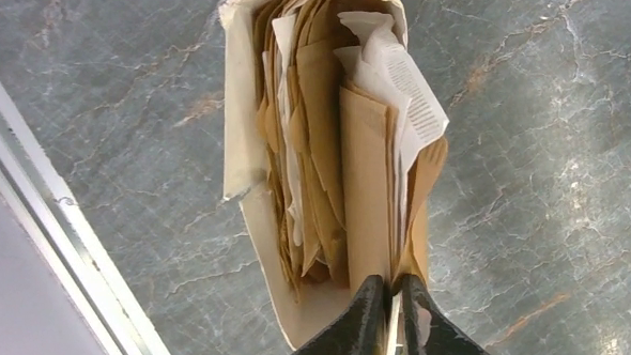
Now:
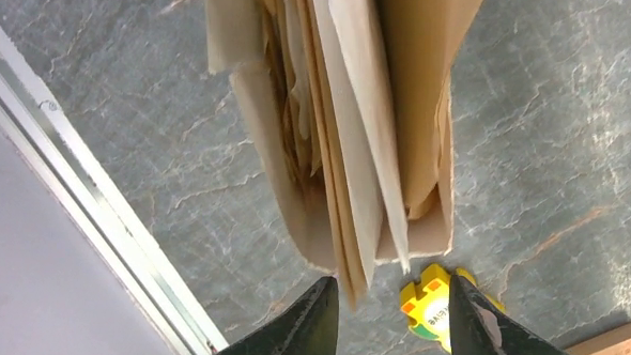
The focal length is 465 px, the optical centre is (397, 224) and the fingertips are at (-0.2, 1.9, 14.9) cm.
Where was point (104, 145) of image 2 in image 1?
[112, 236]
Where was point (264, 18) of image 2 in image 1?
[268, 154]
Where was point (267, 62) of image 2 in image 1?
[269, 186]
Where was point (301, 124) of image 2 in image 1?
[295, 234]
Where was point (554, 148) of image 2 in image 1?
[518, 240]
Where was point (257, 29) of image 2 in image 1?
[262, 161]
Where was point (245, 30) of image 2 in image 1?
[254, 163]
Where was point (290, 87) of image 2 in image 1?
[287, 205]
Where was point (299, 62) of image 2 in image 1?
[295, 188]
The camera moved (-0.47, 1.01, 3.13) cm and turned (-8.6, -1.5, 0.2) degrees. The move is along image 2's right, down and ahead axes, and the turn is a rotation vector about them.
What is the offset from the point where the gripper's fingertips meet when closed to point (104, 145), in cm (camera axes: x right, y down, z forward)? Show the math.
Match in image 1: (112, 236)
Lens distortion: small
With the camera's turn undone = (112, 236) rotated by (8.6, 1.5, -0.2) degrees = (126, 167)
Parallax in x = 126 - 104 = 22 px
Pixels from centre = 126 - 397 = -271 px
Depth = (focal length · move right - pixels from centre · move ahead) / parallax = (465 · (-0.47) - (-271) · 3.13) / 22 = (-218.55 - (-848.23)) / 22 = 629.68 / 22 = 28.6 cm
Right of the camera ≈ -18.3 cm
Down from the camera ≈ -4.9 cm
From the fingertips = (right, down, depth) - fingertips = (-18.3, -4.9, 28.6) - (-0.2, 1.9, 14.9) = (-18.1, -6.8, 13.7) cm
Between the fingers? no
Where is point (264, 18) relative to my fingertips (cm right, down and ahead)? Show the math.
Match in image 1: (268, 154)
Lens distortion: small
With the camera's turn undone = (268, 154) rotated by (8.6, 1.5, -0.2) degrees = (276, 82)
Parallax in y = 82 - 18 = 64 px
Pixels from centre = 82 - 224 = -142 px
Depth = (focal length · move down - pixels from centre · move ahead) / parallax = (465 · 1.01 - (-142) · 3.13) / 64 = (469.65 - (-444.46)) / 64 = 914.11 / 64 = 14.3 cm
Right of the camera = (x - centre x) · depth / focal length = (264 - 397) · 14.3 / 465 = -4.1 cm
Down from the camera = (y - centre y) · depth / focal length = (18 - 224) · 14.3 / 465 = -6.3 cm
From the fingertips = (right, down, depth) - fingertips = (-4.1, -6.3, 14.3) - (-0.2, 1.9, 14.9) = (-3.9, -8.2, -0.6) cm
Between the fingers? no
